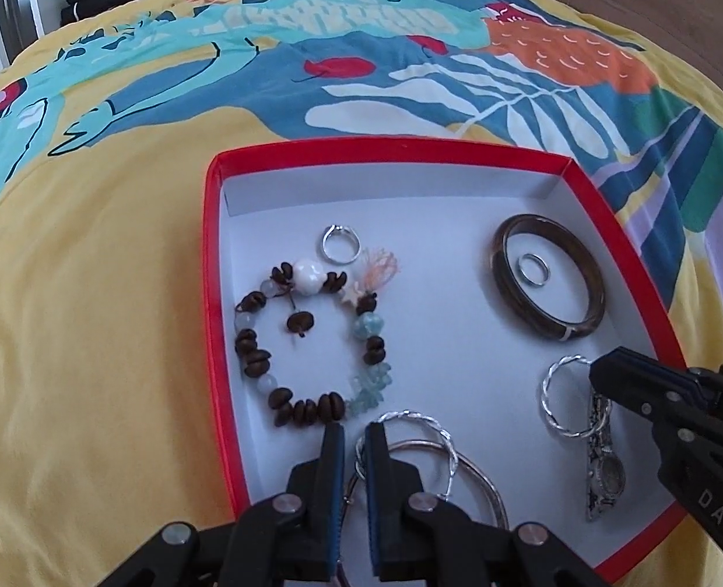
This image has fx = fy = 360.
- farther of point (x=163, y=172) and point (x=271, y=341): point (x=163, y=172)
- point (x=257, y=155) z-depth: 0.147 m
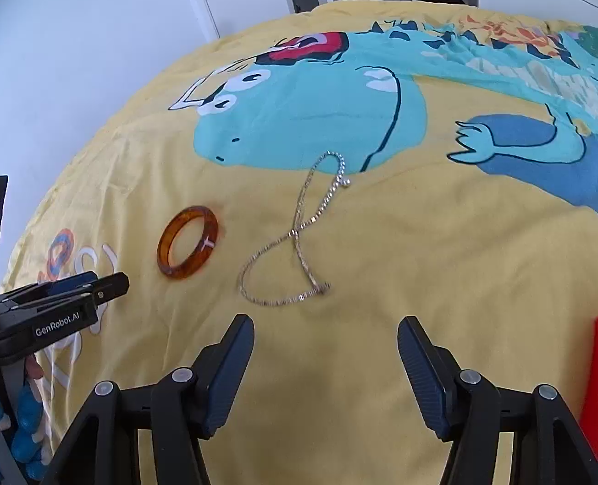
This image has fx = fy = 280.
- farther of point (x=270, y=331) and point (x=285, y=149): point (x=285, y=149)
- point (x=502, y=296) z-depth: 0.150 m
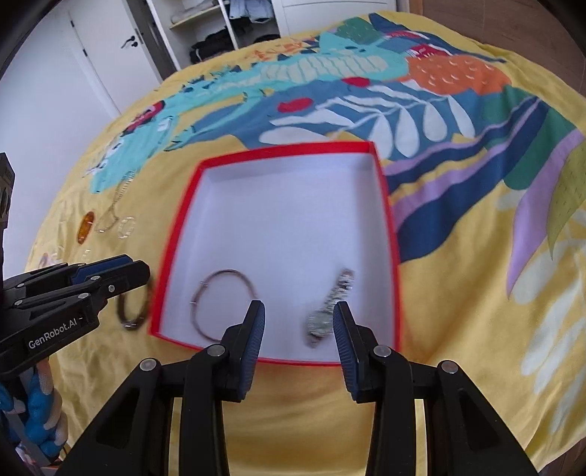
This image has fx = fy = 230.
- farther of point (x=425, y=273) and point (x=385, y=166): point (x=385, y=166)
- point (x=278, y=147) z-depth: 0.237 m
